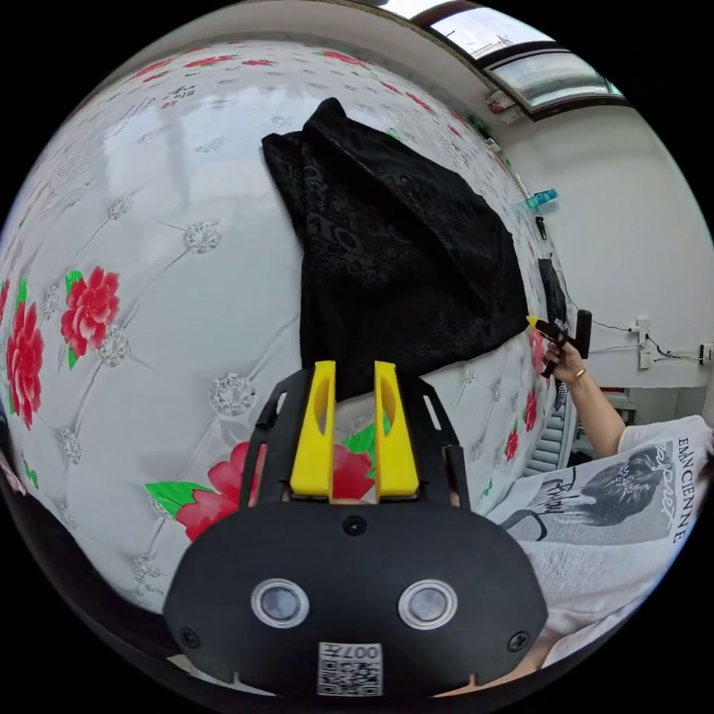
Estimate depth: pixel (x=341, y=310). Answer in inches. Digits only.
Answer:
6.9
What is the distance between pixel (x=230, y=506) and pixel (x=301, y=366), measured point to point, in inches? Digits only.
Answer:
5.2
Could you tell me how far apart pixel (x=480, y=329) and pixel (x=383, y=253) really are, in inches? Digits only.
Answer:
7.6
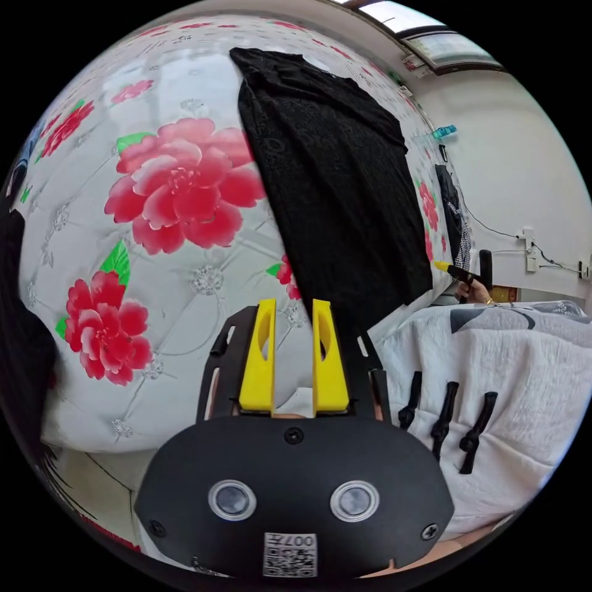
Estimate depth: pixel (x=304, y=333). Answer in inches. Digits only.
Answer:
8.9
What is the distance between pixel (x=296, y=148) and pixel (x=435, y=280), measured point to point, in inches? Digits only.
Answer:
23.0
Could you tell me how far apart pixel (x=191, y=319) and pixel (x=401, y=314) really are, in inches? Digits only.
Answer:
16.1
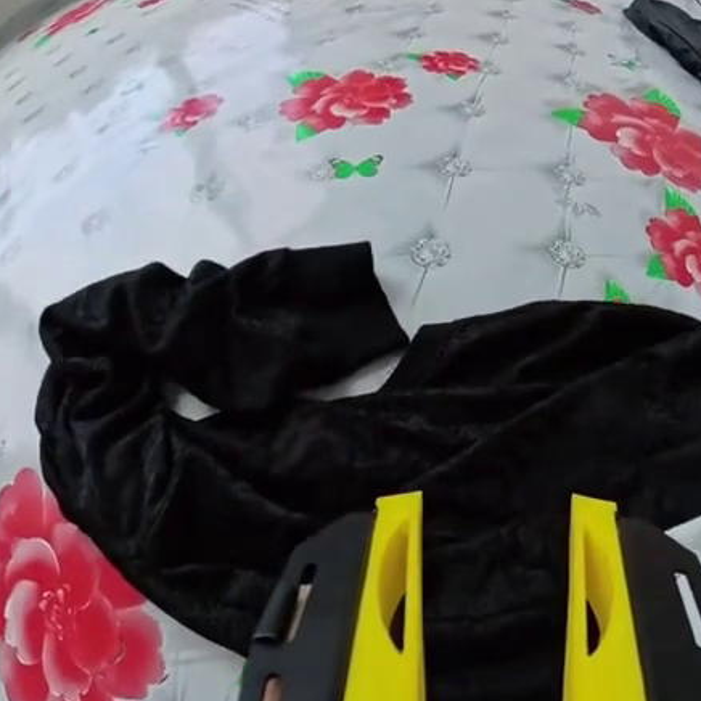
Estimate depth: pixel (x=447, y=380). Answer in inches. Digits only.
Answer:
11.8
What is the distance between pixel (x=676, y=695) and pixel (x=447, y=380), measured point to point, in inches? Digits only.
Answer:
10.2
Could you tell me how far apart pixel (x=346, y=196) and pixel (x=430, y=470) really are, in inches? Digits only.
Answer:
10.0
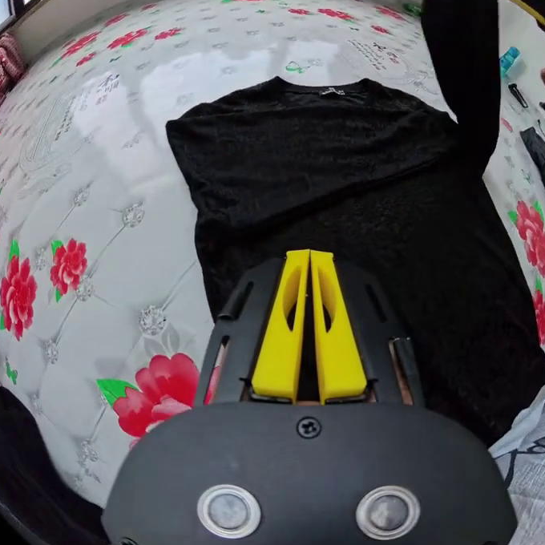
Estimate depth: pixel (x=386, y=182). Answer in inches. Digits only.
Answer:
10.6
What is the distance between pixel (x=409, y=187) and pixel (x=272, y=127), measured point to point, in inches? Digits only.
Answer:
8.7
Could you tell me how far apart pixel (x=453, y=252) and pixel (x=386, y=182) really are, in inches? Digits only.
Answer:
5.6
